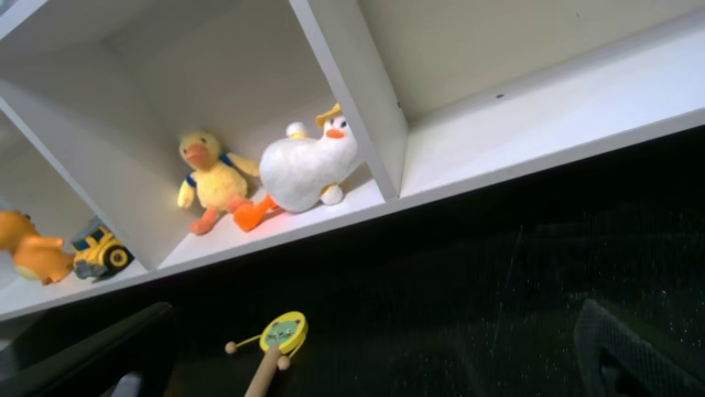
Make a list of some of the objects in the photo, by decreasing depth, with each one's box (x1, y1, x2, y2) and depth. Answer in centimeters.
- orange toy dinosaur: [0, 211, 74, 285], 55.2 cm
- yellow plush duck: [177, 131, 259, 235], 46.8 cm
- yellow toy bulldozer: [72, 217, 134, 279], 46.3 cm
- white plush duck: [235, 104, 359, 232], 35.0 cm
- yellow rattle drum: [225, 311, 308, 397], 34.8 cm

